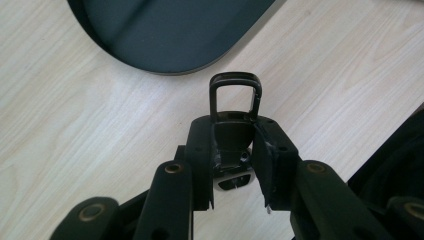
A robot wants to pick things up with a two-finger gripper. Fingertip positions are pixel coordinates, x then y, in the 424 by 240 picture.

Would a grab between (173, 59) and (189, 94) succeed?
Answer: No

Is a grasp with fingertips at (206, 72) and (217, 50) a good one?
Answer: No

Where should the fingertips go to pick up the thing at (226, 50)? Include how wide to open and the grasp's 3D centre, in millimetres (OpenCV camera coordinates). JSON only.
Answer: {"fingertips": [[204, 49], [220, 73]], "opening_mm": 26, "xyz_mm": [1, -52, 195]}

